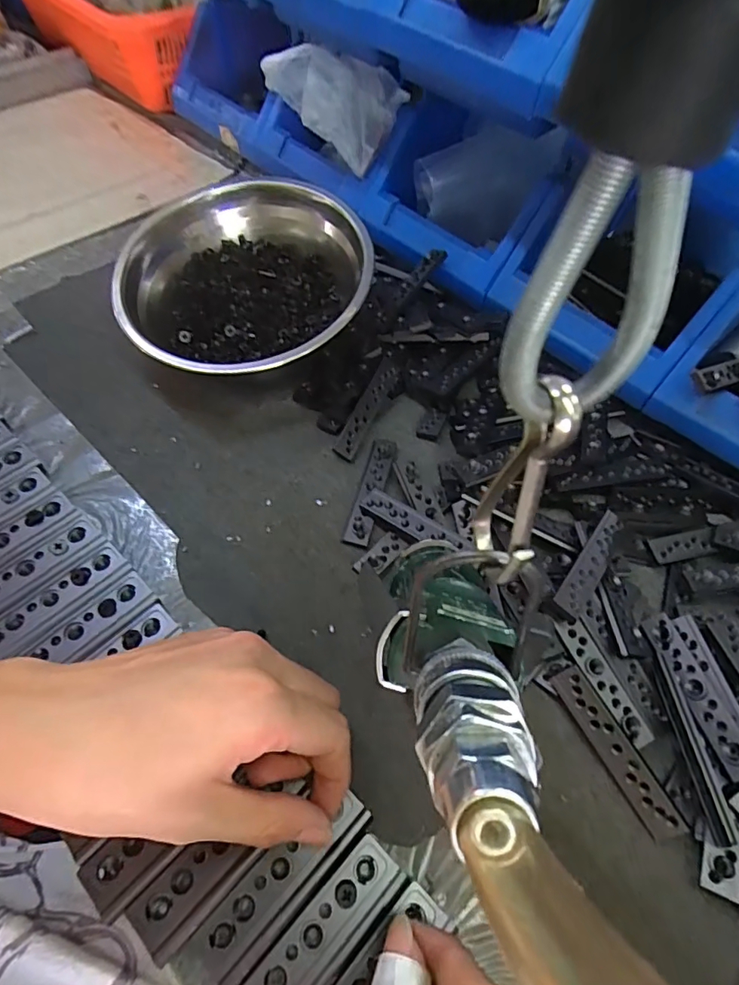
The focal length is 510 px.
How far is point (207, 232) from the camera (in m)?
0.370
